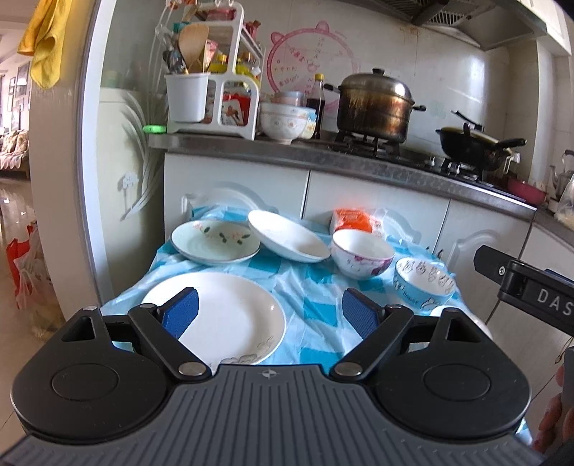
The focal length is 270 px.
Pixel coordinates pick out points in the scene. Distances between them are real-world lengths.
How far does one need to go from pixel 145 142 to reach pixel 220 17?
0.402 metres

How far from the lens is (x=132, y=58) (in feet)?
1.618

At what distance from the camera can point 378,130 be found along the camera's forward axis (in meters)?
0.724

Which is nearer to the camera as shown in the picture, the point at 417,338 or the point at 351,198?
the point at 417,338

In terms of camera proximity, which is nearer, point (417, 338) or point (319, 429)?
point (319, 429)

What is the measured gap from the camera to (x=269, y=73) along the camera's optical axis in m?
1.046

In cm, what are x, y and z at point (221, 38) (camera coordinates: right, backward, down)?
(-15.2, -55.2, -50.6)

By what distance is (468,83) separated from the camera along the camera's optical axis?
2.672 ft

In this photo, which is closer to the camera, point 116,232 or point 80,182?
point 80,182

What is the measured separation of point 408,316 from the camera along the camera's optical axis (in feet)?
0.280

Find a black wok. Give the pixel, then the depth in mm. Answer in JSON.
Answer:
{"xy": [474, 147], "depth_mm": 646}

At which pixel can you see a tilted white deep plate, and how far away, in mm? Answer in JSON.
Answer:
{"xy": [287, 235], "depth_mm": 587}

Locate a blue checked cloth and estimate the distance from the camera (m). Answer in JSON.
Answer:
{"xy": [309, 287], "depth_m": 0.441}

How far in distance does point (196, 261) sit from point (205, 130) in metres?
0.352

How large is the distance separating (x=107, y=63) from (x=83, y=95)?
5.73 inches

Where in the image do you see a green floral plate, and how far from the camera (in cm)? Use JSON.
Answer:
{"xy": [215, 242], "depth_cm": 52.6}

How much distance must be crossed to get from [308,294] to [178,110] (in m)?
0.504

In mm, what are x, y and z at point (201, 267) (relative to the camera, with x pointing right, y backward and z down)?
(-133, -440, 65)

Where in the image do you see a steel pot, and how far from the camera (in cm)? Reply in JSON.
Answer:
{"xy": [373, 102], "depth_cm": 69.1}

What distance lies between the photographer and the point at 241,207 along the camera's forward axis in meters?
0.703

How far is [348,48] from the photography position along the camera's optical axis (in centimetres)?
95.0

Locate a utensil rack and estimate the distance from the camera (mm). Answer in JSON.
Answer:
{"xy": [212, 86], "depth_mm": 559}

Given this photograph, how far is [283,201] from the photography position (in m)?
0.725
